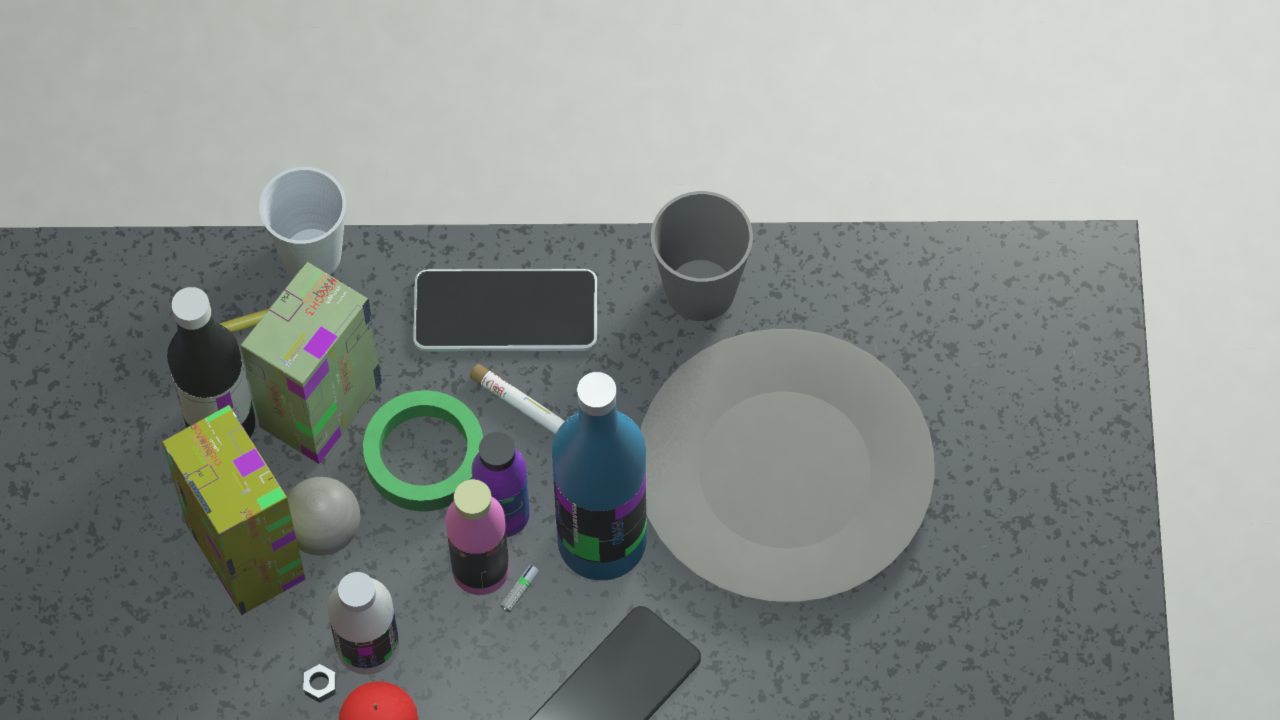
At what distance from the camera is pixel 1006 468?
313.6 centimetres

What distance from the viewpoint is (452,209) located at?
12.979 ft

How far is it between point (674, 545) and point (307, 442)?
326 millimetres

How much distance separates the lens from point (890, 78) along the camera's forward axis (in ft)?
13.204

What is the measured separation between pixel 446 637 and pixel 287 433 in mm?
226

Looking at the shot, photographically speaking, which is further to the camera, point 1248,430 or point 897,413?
point 1248,430

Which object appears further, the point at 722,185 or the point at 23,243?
the point at 722,185

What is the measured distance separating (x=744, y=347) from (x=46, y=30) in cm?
121.4

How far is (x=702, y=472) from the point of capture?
3.132 metres

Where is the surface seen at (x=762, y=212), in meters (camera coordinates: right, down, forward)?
(0.133, -0.160, 3.953)

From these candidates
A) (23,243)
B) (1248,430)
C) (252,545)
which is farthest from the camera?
(1248,430)

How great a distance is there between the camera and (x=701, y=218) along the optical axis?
3167mm

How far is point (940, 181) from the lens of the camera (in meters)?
3.969

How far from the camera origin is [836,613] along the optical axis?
3.079 m

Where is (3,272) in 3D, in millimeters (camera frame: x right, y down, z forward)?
(-563, -77, 3222)

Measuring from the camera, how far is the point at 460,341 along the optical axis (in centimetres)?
318.2

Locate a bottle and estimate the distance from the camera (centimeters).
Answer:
(599, 485), 292.0 centimeters

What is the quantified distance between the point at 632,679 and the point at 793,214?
1016 mm
